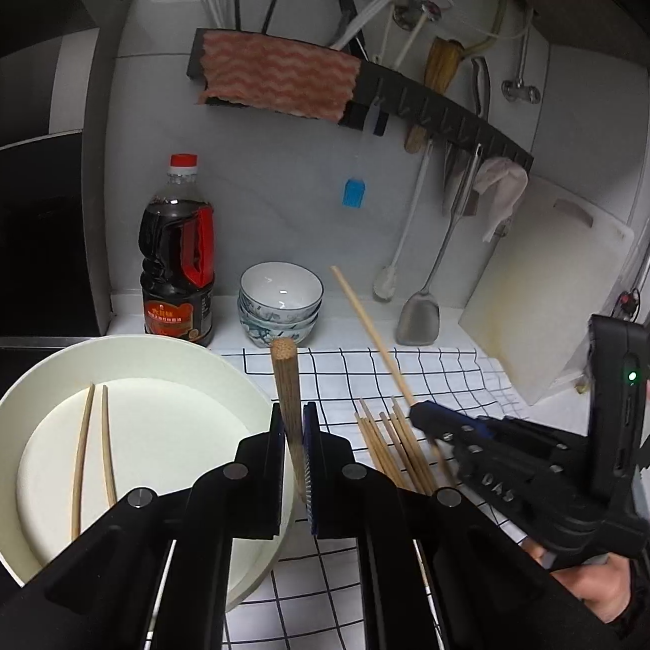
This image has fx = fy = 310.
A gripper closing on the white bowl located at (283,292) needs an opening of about eleven centimetres.
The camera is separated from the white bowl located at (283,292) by forty-two centimetres.
